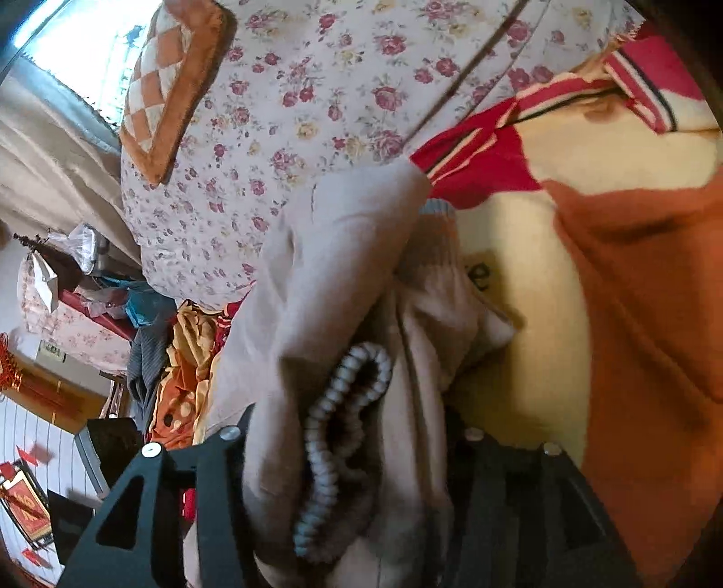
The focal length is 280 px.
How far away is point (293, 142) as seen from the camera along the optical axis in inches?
11.12

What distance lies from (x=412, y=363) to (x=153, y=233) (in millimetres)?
793

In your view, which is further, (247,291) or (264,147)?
(247,291)

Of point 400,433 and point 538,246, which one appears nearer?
point 400,433

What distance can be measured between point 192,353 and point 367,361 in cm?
66.5

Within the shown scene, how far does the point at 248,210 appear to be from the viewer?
38.2cm

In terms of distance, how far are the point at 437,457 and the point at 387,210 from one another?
83 millimetres

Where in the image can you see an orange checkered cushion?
(167, 91)

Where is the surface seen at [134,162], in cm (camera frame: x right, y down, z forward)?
(-47.7, -32.5, 40.9)

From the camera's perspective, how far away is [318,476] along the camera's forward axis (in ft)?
0.232

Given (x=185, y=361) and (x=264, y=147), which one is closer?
(x=264, y=147)

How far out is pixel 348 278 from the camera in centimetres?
8.5

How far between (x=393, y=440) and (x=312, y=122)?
1.019ft

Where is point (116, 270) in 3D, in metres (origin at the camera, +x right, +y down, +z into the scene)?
(-1.083, -0.178, 0.939)

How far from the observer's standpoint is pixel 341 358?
0.283 feet

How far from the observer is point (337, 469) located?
0.247 ft

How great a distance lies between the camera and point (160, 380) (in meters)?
0.596

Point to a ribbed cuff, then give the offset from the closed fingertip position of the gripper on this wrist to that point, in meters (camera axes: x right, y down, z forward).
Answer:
(337, 407), offset (-0.005, -0.005, -0.045)

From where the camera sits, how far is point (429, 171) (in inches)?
8.67
